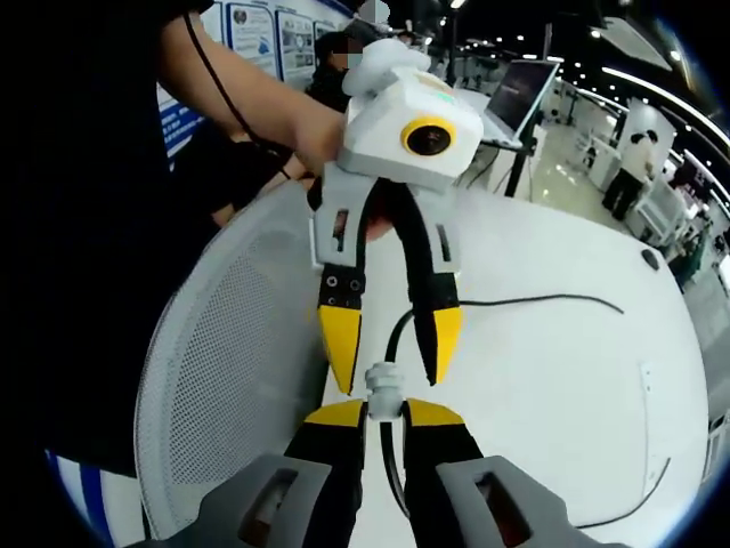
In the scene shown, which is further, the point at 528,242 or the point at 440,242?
the point at 528,242

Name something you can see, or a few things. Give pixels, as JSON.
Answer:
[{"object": "person", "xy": [626, 155]}]

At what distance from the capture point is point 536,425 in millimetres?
219

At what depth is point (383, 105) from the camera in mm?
89

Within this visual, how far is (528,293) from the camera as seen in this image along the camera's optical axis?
0.344 metres

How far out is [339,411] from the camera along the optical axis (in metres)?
0.090

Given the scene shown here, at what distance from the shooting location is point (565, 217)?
491 millimetres

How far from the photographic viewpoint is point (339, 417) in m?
0.085

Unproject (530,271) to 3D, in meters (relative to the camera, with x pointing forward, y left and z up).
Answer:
(0.374, -0.282, 0.023)

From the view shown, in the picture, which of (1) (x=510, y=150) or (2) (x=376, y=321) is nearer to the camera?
(2) (x=376, y=321)

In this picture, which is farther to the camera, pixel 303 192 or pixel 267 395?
pixel 303 192

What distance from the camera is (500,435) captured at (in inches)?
8.62

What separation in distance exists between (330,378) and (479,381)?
18.5cm

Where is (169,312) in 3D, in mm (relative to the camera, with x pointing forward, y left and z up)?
(155, 184, -25)

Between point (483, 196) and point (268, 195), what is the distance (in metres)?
0.478

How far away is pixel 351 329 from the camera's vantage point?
0.126 m

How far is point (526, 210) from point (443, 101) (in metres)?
0.537

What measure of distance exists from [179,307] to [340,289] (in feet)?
0.544
